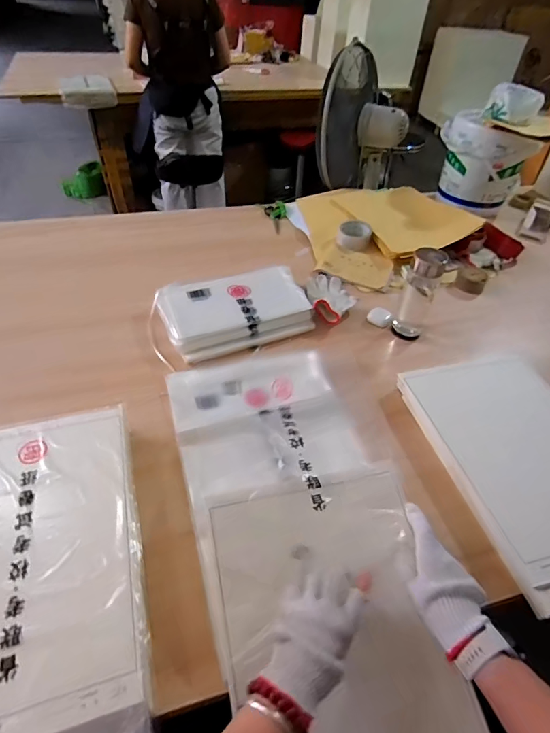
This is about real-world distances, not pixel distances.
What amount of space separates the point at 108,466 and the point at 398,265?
2.742 ft

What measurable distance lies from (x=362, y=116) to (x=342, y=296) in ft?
2.400

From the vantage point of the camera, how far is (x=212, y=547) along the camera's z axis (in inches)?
20.18

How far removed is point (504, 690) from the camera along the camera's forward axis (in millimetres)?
392

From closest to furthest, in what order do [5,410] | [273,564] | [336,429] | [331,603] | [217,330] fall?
[331,603]
[273,564]
[336,429]
[217,330]
[5,410]

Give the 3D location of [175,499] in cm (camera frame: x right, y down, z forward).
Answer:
(-14.8, 19.7, 61.3)

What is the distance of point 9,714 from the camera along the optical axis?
39.0 cm

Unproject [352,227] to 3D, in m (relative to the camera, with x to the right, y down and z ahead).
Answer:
(0.216, -0.389, 1.157)

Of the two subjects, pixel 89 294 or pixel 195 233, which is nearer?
pixel 89 294

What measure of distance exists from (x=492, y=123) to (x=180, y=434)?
3.817 ft

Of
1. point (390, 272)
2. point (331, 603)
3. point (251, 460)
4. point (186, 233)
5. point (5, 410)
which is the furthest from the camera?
point (186, 233)

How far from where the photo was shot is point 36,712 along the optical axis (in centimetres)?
39.1

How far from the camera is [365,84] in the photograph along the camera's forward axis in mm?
1342

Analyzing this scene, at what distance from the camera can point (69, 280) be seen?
1070 mm

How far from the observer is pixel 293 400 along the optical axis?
0.737m

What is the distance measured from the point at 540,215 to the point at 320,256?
28.77 inches

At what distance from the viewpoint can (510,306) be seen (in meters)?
0.985

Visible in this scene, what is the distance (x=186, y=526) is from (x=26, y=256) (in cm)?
84.6

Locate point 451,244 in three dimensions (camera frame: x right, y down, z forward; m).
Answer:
(0.488, -0.338, 1.145)

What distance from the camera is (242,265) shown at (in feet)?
3.770

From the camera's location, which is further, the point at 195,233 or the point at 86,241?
the point at 195,233

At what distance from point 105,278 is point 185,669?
0.930m

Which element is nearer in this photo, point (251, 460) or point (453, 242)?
point (251, 460)
